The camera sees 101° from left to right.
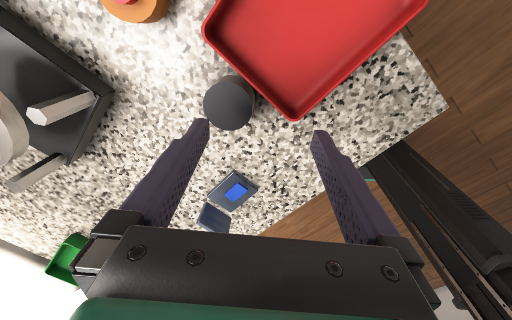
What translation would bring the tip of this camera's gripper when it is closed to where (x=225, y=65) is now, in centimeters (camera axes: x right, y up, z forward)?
(-3.4, 7.4, 4.4)

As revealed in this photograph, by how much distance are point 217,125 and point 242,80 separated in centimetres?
5.1

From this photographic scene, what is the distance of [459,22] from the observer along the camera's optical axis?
3.003 ft

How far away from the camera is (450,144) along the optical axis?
1217 mm

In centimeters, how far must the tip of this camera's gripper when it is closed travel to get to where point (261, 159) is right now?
10.2

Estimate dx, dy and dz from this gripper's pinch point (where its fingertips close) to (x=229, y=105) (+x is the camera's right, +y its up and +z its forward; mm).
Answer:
(-29, 31, 32)

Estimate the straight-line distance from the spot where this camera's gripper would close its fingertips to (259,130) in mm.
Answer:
80

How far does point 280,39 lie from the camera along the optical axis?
0.193 meters

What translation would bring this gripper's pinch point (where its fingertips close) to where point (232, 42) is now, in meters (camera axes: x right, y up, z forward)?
(-0.026, 0.089, 0.030)

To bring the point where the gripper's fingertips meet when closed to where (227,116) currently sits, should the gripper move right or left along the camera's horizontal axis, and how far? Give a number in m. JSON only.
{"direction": "left", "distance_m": 0.032}

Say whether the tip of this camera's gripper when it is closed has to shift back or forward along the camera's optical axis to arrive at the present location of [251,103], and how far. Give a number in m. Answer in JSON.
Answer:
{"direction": "forward", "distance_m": 0.030}

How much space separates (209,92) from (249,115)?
0.042 meters

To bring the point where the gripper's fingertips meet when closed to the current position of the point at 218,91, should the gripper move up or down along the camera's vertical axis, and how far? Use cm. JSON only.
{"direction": "up", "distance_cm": 4.2}

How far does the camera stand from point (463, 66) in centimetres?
100.3

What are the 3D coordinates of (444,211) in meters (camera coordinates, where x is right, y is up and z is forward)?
(0.487, -0.133, 0.545)

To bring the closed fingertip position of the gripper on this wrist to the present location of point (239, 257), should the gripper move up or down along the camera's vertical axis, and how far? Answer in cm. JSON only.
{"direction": "down", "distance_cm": 4.7}

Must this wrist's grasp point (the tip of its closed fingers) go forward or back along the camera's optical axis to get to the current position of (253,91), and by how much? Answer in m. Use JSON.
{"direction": "forward", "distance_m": 0.056}

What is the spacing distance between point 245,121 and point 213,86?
43mm

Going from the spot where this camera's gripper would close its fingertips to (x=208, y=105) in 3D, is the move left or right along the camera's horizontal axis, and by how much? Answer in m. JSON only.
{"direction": "left", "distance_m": 0.049}

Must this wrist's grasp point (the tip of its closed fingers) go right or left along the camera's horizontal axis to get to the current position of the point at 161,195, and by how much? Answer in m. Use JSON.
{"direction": "left", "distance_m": 0.043}
